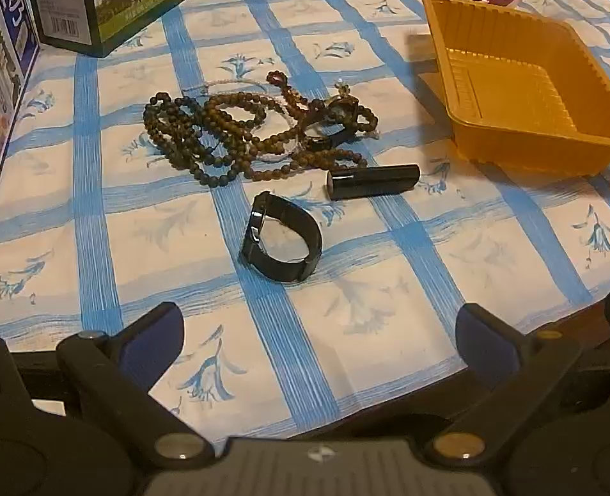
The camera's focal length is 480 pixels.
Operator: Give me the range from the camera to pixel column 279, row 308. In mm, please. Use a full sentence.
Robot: The depth of pixel column 279, row 308 is 316 mm.
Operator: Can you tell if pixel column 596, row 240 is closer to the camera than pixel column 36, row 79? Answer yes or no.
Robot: Yes
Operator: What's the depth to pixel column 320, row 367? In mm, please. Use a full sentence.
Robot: In this image, the depth of pixel column 320, row 367 is roughly 293 mm.
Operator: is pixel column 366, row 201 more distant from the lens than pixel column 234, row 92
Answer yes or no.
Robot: No
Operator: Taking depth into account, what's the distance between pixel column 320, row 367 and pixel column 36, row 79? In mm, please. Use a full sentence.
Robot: From pixel column 320, row 367 to pixel column 36, row 79 it is 447 mm.
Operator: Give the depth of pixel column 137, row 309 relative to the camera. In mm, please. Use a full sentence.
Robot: Pixel column 137, row 309 appears at a camera distance of 308 mm.
